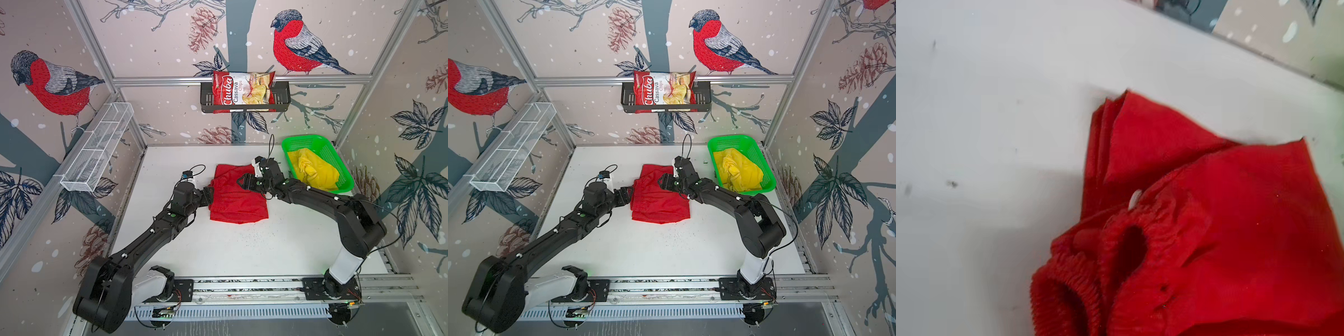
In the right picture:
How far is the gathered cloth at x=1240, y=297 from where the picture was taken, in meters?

0.246 m or so.

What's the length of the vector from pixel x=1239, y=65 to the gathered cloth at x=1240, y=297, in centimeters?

It comes to 31.3 cm.

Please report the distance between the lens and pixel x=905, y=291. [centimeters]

Maybe 21.3 cm.

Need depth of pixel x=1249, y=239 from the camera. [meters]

It's 0.276 m away.

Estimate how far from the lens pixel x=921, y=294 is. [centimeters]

Its depth is about 21.4 cm.

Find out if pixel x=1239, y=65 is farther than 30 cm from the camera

Yes

